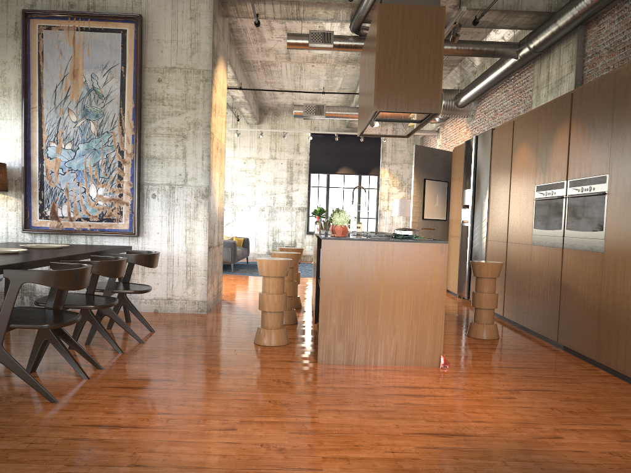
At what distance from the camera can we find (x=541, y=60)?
9.05m

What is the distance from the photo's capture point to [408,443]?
3.52 m

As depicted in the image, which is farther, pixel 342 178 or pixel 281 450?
pixel 342 178

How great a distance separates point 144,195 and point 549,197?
18.0ft

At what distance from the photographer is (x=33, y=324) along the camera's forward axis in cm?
402

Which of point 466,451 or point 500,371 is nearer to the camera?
point 466,451

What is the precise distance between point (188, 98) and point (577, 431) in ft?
21.0

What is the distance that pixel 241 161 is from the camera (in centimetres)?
1893

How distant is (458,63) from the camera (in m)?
12.9

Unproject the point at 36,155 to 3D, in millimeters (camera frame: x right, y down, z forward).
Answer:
(-3959, -1401, 7756)

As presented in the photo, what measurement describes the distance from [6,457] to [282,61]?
11.8m

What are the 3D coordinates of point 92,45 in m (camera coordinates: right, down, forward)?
(-3.13, -2.94, 7.68)

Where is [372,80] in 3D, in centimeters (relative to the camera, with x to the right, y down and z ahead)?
(57, -175, 550)

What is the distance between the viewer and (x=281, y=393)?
446 centimetres

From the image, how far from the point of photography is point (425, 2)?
5.32 metres

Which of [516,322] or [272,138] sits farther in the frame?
[272,138]

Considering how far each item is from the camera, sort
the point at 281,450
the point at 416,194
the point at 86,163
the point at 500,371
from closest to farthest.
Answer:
the point at 281,450
the point at 500,371
the point at 86,163
the point at 416,194

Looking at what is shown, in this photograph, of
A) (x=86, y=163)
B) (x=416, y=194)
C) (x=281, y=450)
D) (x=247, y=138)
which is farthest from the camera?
(x=247, y=138)

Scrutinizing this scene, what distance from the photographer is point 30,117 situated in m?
7.72

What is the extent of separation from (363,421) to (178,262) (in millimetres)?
4810

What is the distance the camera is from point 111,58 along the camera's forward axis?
25.3 feet

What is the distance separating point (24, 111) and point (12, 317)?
15.1ft

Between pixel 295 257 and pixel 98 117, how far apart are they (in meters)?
3.46
